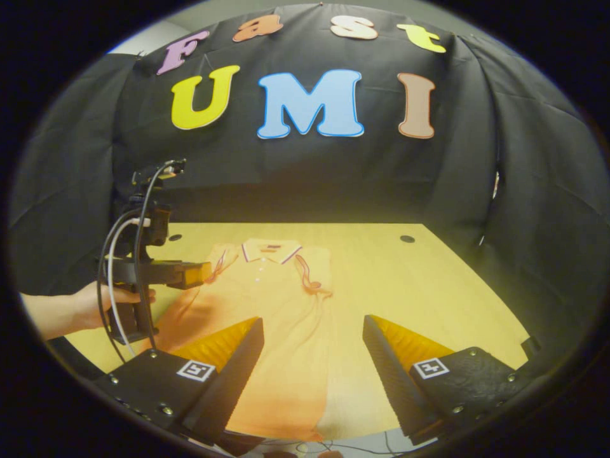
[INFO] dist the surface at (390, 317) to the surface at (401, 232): 17.6 inches
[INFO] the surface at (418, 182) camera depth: 26.6 inches
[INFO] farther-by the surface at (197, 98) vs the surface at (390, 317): 8.1 inches
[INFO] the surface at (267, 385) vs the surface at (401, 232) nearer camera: the surface at (267, 385)
